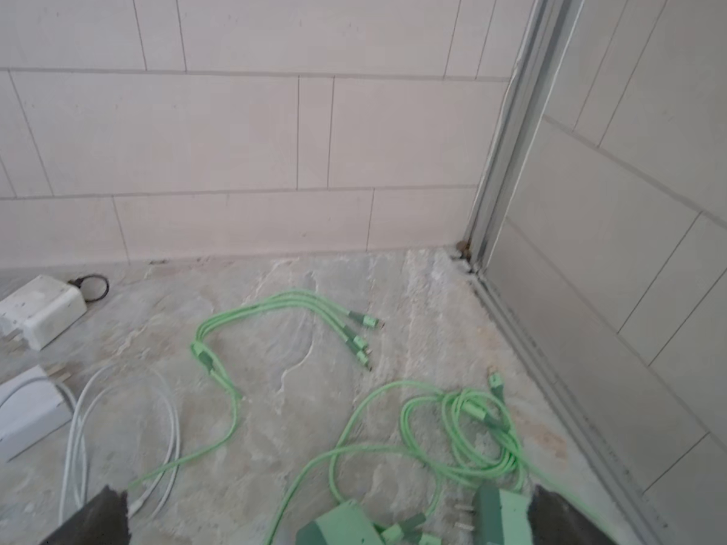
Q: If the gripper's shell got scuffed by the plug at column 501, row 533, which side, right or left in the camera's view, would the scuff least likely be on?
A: left
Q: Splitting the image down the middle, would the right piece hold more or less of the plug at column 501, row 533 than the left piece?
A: more
